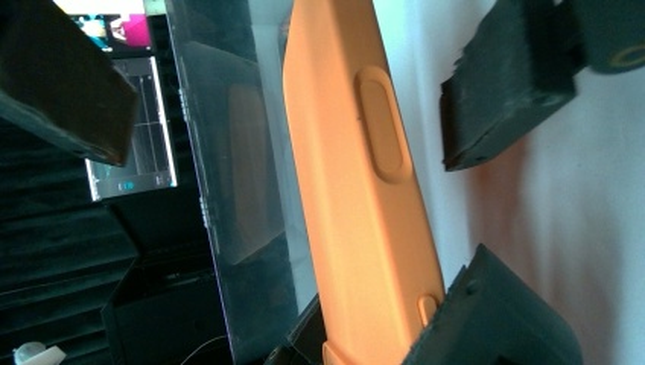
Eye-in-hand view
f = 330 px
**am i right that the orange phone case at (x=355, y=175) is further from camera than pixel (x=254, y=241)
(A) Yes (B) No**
(B)

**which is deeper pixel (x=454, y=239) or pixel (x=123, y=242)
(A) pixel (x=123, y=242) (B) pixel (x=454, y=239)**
(A)

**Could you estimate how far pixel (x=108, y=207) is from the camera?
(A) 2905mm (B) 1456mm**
(B)

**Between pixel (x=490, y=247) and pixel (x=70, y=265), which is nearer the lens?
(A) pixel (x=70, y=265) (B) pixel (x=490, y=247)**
(B)

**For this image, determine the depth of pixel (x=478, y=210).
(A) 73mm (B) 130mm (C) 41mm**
(B)

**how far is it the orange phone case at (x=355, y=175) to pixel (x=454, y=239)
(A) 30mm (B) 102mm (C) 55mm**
(B)

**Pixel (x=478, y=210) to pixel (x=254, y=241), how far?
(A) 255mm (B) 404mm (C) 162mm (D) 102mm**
(A)

